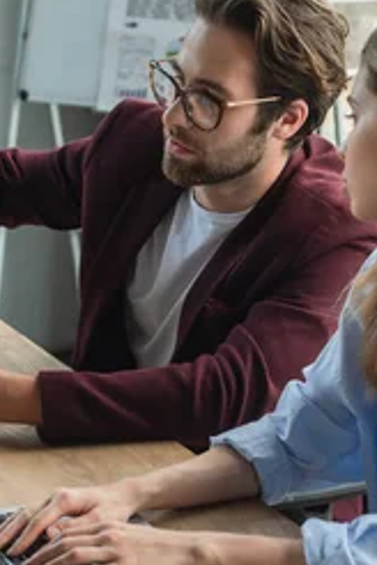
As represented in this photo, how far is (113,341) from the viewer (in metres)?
2.39

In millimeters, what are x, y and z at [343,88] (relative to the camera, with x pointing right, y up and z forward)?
(201, 252, 2235)

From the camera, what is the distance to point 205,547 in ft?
5.20

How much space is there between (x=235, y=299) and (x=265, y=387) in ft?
0.52

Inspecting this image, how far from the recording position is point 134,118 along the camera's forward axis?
2.44 m

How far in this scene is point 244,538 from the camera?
158 centimetres

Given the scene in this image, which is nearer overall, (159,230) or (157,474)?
(157,474)

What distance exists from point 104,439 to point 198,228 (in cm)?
40

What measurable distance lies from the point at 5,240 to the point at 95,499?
8.17 ft

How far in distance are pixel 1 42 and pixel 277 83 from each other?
1.99 m

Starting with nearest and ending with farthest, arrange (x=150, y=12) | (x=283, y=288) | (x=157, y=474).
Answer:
1. (x=157, y=474)
2. (x=283, y=288)
3. (x=150, y=12)

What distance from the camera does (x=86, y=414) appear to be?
78.1 inches

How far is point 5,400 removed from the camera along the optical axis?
2.00 meters

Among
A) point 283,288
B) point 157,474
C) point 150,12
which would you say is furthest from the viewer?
point 150,12

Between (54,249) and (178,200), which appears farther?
(54,249)

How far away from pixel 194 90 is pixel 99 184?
0.97 feet

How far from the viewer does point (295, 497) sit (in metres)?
1.88

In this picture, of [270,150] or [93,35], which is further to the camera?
[93,35]

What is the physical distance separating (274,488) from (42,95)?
2137 mm

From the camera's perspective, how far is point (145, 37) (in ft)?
12.2

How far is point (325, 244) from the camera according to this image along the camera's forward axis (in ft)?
7.06

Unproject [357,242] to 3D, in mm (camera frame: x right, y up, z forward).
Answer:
(213, 51, 2172)

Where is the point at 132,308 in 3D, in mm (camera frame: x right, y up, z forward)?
(-77, -36, 2387)
